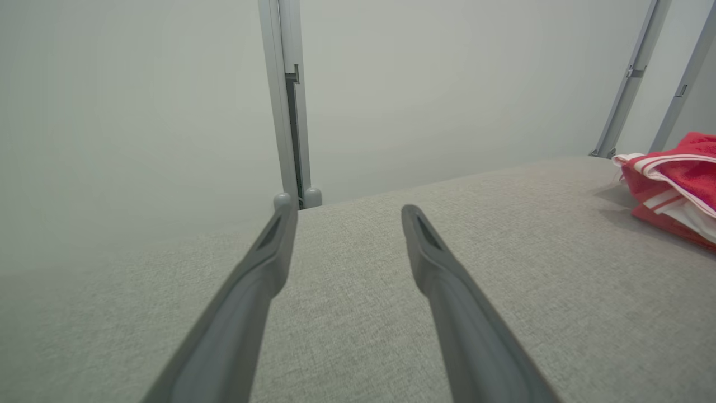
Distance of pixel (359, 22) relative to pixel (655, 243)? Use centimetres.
about 54.3 centimetres
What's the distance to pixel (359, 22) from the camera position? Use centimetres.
about 52.3 centimetres
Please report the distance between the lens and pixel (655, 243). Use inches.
about 10.1 inches
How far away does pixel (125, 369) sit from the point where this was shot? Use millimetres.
about 166 millimetres
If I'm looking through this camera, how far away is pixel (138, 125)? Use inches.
about 18.4 inches
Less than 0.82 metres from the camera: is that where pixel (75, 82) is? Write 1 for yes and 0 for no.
1
